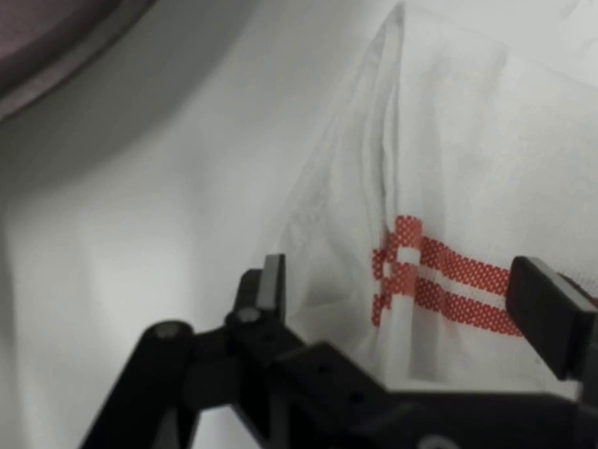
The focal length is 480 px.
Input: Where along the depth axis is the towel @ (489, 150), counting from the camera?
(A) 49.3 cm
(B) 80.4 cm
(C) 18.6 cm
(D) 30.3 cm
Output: (C)
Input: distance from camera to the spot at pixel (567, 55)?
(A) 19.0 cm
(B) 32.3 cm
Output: (A)
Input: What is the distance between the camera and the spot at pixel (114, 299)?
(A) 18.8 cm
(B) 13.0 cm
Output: (A)
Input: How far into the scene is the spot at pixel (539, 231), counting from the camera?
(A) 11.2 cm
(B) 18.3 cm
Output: (B)
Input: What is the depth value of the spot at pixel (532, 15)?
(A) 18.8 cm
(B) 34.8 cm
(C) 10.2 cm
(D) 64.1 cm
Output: (A)
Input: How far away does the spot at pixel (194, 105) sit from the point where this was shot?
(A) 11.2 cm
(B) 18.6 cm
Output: (B)
